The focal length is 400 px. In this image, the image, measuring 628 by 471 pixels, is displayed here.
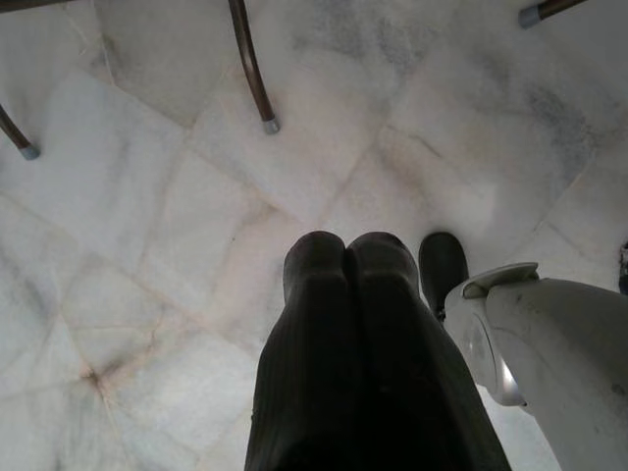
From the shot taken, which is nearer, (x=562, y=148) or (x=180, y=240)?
(x=562, y=148)

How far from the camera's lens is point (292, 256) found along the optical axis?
0.10 meters

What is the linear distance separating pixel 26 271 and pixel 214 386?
41.6 centimetres

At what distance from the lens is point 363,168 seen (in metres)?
0.63

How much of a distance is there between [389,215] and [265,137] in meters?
0.23

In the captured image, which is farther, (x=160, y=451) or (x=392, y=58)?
(x=160, y=451)

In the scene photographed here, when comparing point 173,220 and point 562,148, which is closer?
point 562,148

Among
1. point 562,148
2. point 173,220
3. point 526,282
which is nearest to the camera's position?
point 526,282

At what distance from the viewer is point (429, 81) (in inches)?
24.15

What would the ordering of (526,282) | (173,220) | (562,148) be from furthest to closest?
(173,220) → (562,148) → (526,282)

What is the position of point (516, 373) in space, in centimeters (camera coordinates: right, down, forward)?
(11.7, 8.1, 23.3)

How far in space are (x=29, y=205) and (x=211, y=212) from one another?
35.4 cm

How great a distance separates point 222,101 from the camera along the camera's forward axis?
660 mm

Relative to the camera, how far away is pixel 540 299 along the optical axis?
22.3cm

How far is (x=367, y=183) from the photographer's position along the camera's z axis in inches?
24.71

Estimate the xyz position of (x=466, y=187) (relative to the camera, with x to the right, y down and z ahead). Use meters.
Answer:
(0.228, -0.072, 0.606)

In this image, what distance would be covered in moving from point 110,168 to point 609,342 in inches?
28.88

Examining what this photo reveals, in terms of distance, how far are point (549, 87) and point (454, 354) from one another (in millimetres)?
662

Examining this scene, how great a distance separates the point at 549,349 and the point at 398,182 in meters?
0.45

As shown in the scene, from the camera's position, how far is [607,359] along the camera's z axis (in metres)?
0.17

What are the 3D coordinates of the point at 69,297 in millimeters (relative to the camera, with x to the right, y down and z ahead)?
(-454, 115, 731)

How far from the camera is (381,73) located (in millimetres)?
622

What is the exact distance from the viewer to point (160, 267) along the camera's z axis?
69.5 centimetres
